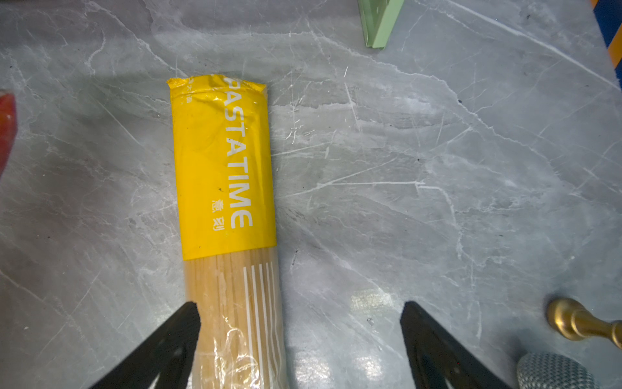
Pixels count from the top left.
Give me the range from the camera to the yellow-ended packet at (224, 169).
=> 6.6 inches
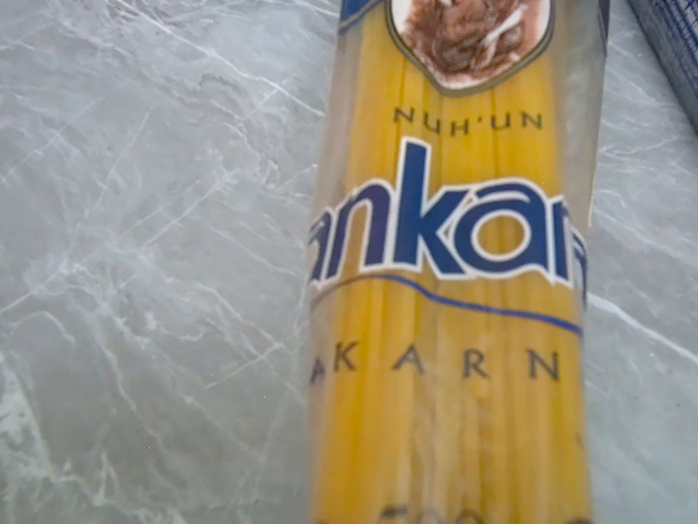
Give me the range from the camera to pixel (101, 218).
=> 6.6 inches
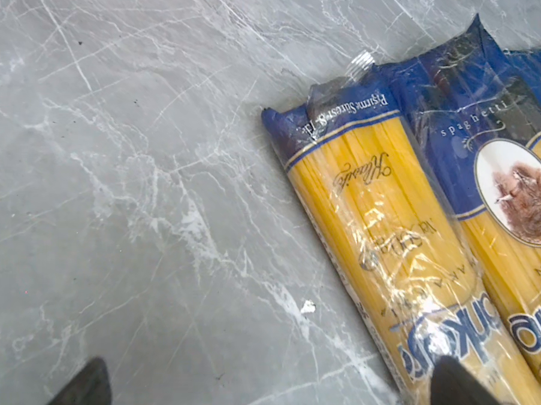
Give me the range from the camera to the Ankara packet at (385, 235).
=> 7.7 inches
